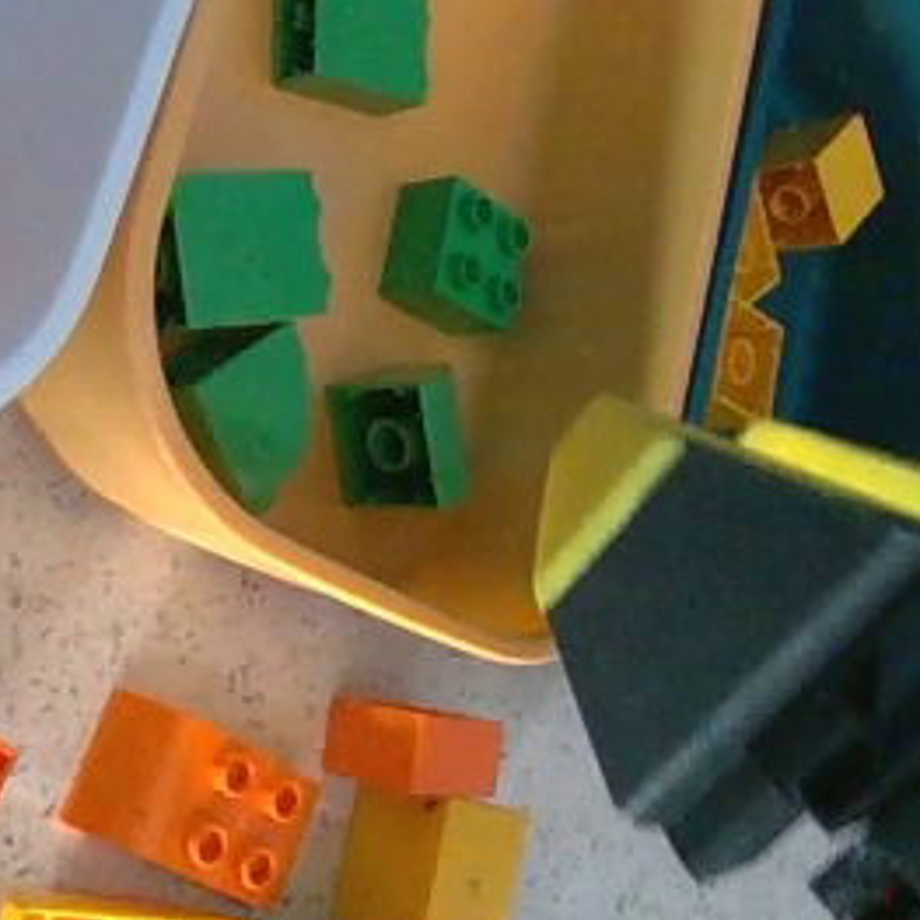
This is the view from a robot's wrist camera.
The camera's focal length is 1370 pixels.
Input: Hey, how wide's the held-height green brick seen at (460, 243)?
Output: 36 millimeters
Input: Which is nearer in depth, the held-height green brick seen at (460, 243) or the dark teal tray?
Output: the held-height green brick
